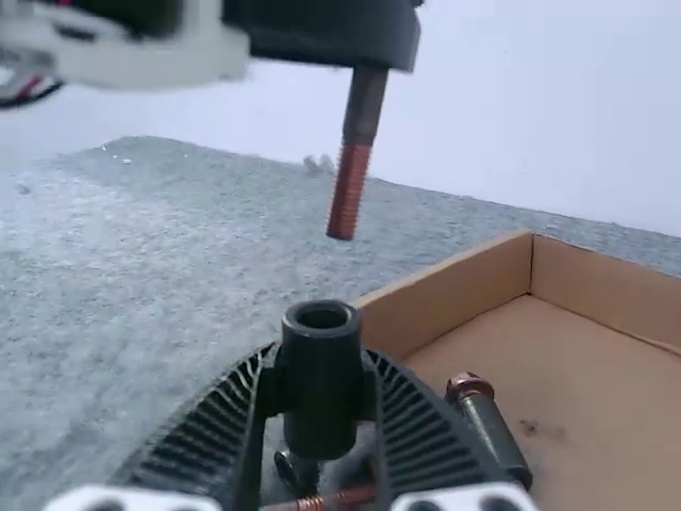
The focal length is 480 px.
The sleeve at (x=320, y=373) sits 11.0 centimeters from the camera.
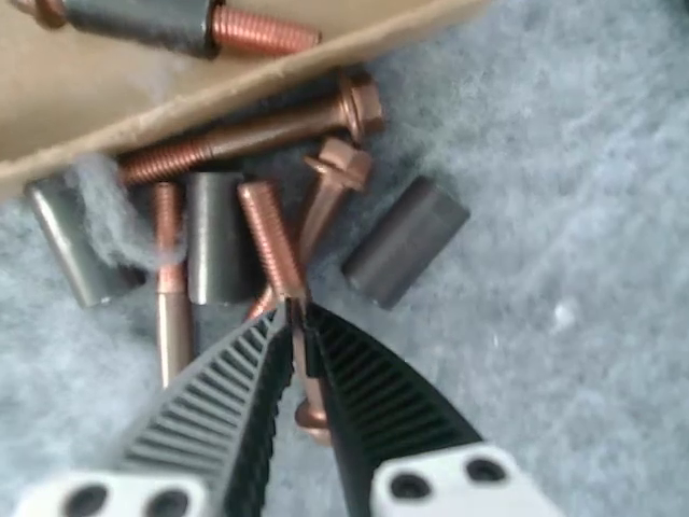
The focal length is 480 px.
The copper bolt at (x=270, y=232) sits 13.3 centimeters from the camera.
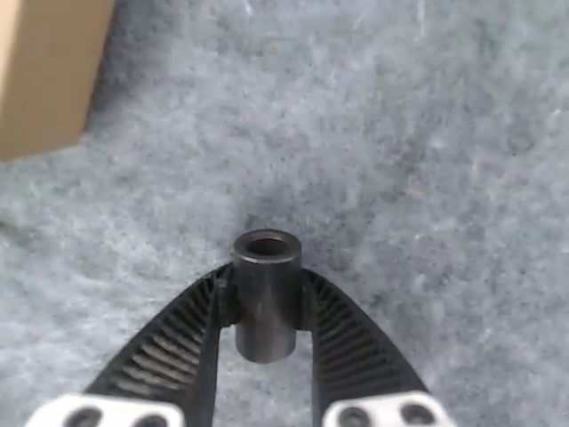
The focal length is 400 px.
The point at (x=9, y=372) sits 12.9 centimeters from the camera.
